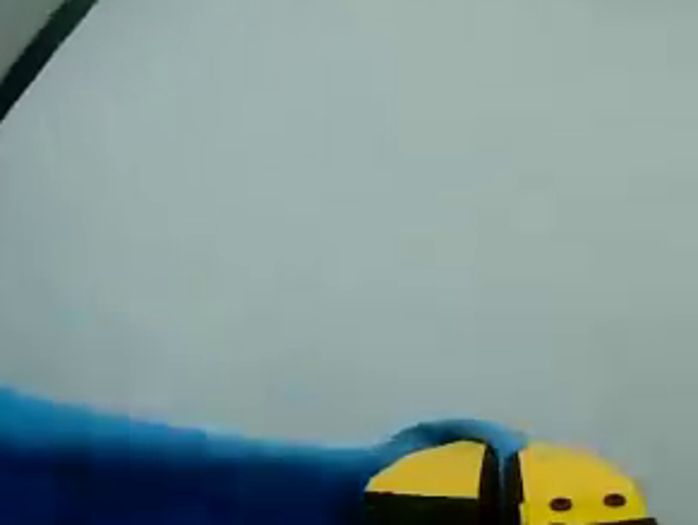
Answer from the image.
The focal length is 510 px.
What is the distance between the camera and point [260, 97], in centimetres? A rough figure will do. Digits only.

71

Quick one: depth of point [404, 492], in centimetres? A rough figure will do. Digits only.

9

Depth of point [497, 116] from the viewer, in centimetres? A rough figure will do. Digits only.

61

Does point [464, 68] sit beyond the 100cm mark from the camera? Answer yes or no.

no

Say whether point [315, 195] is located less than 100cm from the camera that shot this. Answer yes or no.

yes

